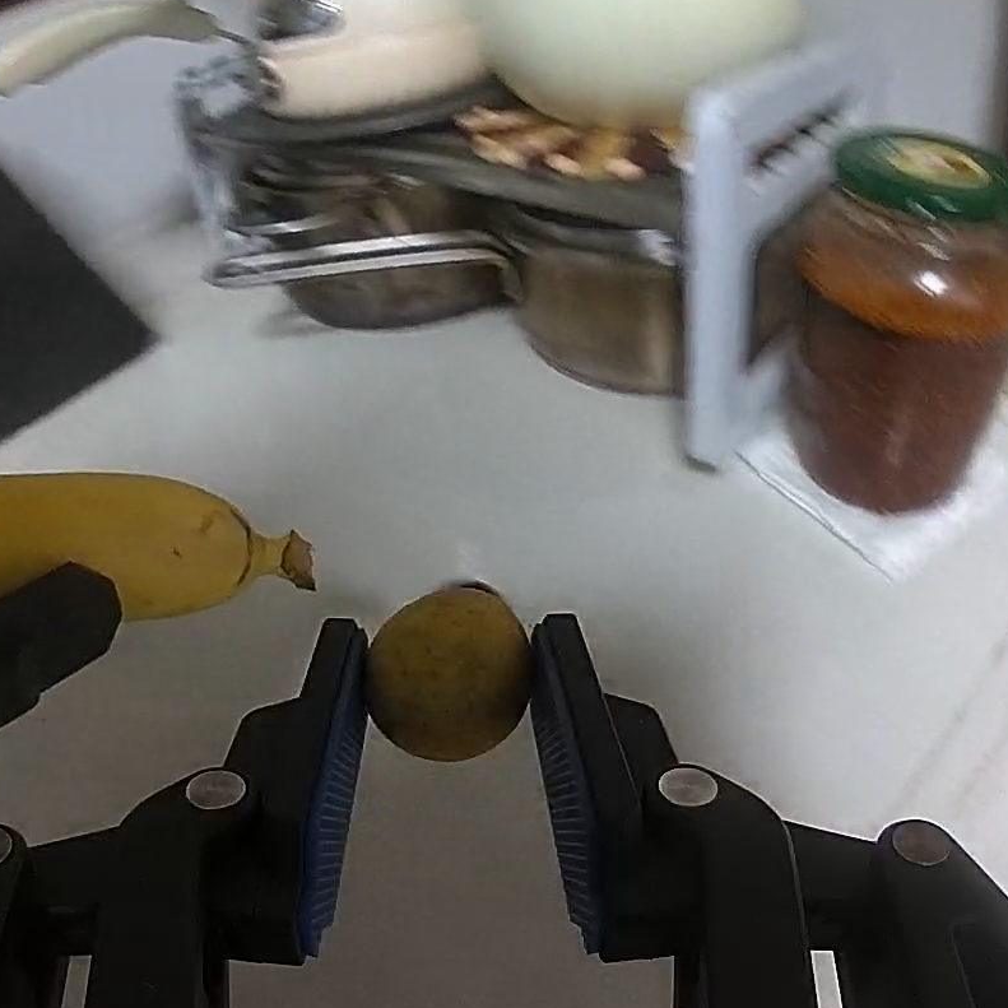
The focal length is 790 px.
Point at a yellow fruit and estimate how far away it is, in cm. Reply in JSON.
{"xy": [451, 663], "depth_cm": 10.8}
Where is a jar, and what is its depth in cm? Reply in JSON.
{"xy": [919, 272], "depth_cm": 23.5}
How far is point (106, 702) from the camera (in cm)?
28.6
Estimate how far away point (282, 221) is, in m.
0.445
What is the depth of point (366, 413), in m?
0.417
